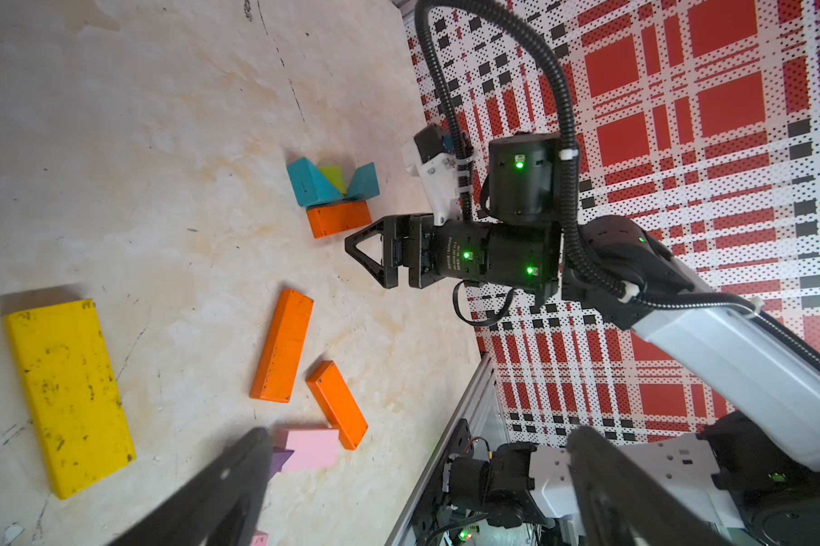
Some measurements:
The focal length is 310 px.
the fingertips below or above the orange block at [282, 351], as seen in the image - below
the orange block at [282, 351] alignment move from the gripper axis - 4.5in left, then 3.4in down
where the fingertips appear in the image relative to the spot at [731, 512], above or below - above
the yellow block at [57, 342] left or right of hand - left
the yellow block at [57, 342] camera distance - 6.0in
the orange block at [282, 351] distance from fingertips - 7.9in
